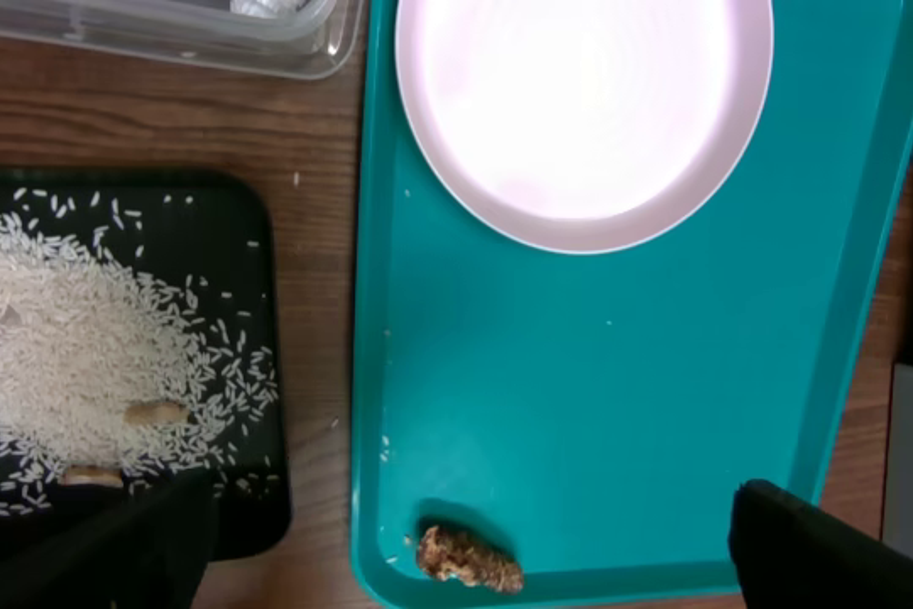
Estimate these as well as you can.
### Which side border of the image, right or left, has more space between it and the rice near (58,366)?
right

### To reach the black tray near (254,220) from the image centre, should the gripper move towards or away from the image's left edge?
towards

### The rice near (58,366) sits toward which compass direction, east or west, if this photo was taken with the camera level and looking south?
east

